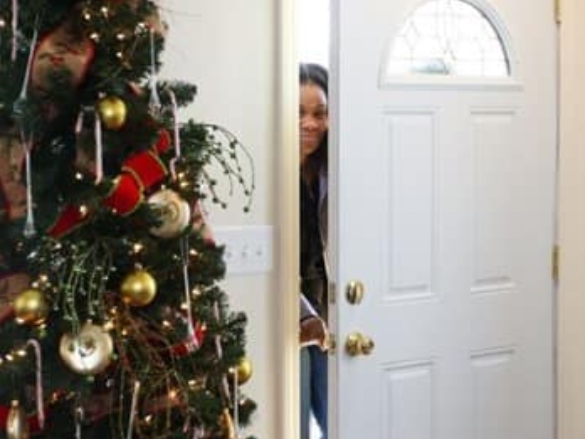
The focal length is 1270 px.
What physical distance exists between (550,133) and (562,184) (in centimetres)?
18

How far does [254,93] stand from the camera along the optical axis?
3.50 m

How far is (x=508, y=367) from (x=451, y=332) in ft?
0.91

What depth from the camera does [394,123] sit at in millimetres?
3659

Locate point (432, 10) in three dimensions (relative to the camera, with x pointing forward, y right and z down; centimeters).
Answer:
(376, 41, -61)

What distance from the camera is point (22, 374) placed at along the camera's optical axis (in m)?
2.36

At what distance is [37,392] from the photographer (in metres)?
2.35

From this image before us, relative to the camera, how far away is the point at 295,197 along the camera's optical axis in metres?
3.55

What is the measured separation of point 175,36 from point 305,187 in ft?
2.74

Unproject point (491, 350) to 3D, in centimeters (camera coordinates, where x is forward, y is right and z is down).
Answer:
(393, 61, 40)

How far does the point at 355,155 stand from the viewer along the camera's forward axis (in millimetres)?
3567

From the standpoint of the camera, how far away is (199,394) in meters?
2.47

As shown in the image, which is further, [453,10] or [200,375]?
[453,10]

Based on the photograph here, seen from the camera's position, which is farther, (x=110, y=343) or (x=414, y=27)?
(x=414, y=27)

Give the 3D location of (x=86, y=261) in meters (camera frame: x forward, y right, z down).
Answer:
(2.38, -0.39, 0.08)

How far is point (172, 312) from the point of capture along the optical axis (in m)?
2.52

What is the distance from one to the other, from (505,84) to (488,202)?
362 millimetres

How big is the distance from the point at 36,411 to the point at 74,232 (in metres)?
0.35

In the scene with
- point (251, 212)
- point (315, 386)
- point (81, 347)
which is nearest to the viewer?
point (81, 347)

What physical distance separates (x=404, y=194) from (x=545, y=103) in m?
0.66

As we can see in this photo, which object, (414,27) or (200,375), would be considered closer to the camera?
(200,375)

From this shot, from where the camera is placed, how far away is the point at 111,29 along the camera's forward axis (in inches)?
97.5

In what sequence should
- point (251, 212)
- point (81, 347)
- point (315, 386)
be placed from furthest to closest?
1. point (315, 386)
2. point (251, 212)
3. point (81, 347)
